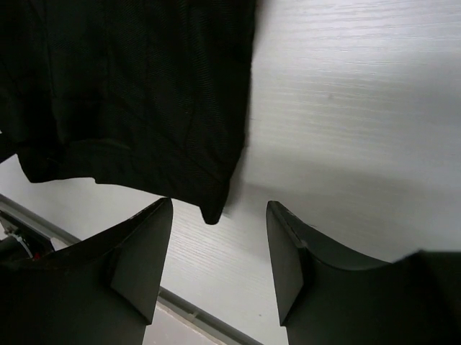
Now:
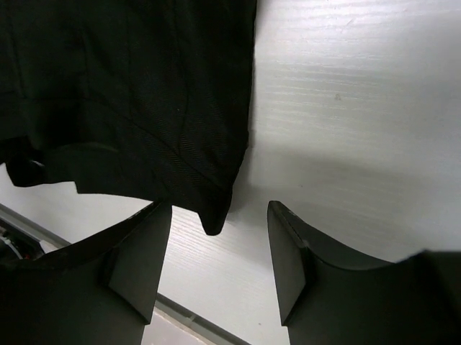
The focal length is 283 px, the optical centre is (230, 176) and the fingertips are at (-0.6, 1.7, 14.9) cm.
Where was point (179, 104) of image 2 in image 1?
[187, 107]
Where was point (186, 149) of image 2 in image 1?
[191, 147]
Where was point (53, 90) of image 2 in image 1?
[80, 93]
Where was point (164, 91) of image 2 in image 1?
[176, 95]
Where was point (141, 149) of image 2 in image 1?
[153, 147]
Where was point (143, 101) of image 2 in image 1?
[158, 104]
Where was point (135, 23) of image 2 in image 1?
[155, 36]
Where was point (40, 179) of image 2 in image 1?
[55, 174]
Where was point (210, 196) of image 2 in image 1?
[210, 189]
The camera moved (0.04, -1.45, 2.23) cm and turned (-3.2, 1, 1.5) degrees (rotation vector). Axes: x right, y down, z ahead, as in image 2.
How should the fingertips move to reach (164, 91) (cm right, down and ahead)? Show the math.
In image 1: (176, 95)
Lens distortion: small
Without the rotation = (176, 95) rotated by (3.2, -1, -1.5) degrees = (167, 79)
Parallax in y = 79 - 91 = -12 px
Pixels from centre = 79 - 176 = -97 px
Depth = (focal length * move down - pixels from centre * move ahead) / parallax = (283 * (-1.45) - (-97) * 2.23) / (-12) = (-410.35 - (-216.31)) / (-12) = -194.04 / (-12) = 16.2 cm
Right of the camera = (x - centre x) * depth / focal length = (164 - 230) * 16.2 / 283 = -3.8 cm
Down from the camera = (y - centre y) * depth / focal length = (91 - 176) * 16.2 / 283 = -4.9 cm
From the fingertips = (right, down, depth) - fingertips = (-3.8, -4.9, 16.2) - (-0.6, 1.7, 14.9) = (-3.2, -6.6, 1.3) cm
Would the fingertips close on that exact spot? no
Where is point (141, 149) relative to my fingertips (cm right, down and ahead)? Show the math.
In image 1: (153, 147)
Lens distortion: small
Without the rotation = (153, 147) rotated by (3.2, -1, -1.5) degrees = (146, 133)
Parallax in y = 133 - 149 = -16 px
Pixels from centre = 133 - 176 = -43 px
Depth = (focal length * move down - pixels from centre * move ahead) / parallax = (283 * (-1.45) - (-43) * 2.23) / (-16) = (-410.35 - (-95.89)) / (-16) = -314.46 / (-16) = 19.7 cm
Right of the camera = (x - centre x) * depth / focal length = (141 - 230) * 19.7 / 283 = -6.2 cm
Down from the camera = (y - centre y) * depth / focal length = (149 - 176) * 19.7 / 283 = -1.9 cm
From the fingertips = (right, down, depth) - fingertips = (-6.2, -1.9, 19.7) - (-0.6, 1.7, 14.9) = (-5.6, -3.6, 4.8) cm
Would the fingertips close on that exact spot? no
